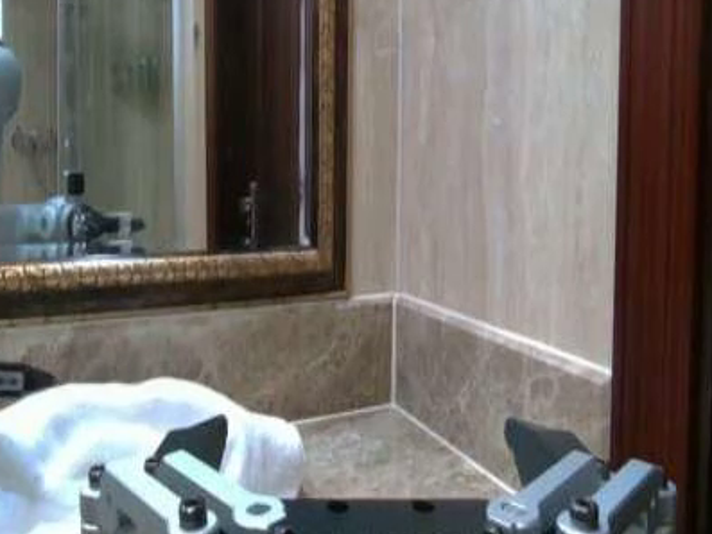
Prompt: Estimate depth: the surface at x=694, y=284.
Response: 0.411 m

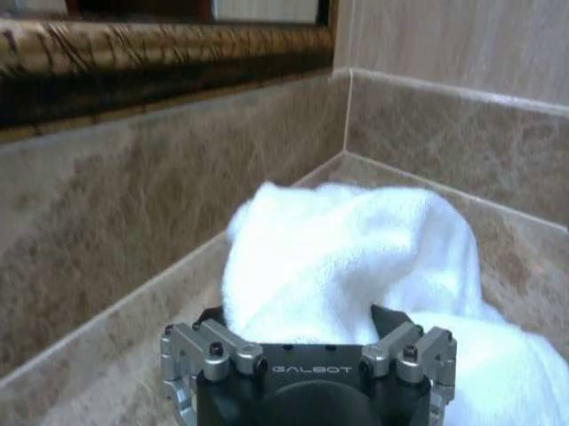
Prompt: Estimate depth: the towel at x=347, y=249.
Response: 0.176 m

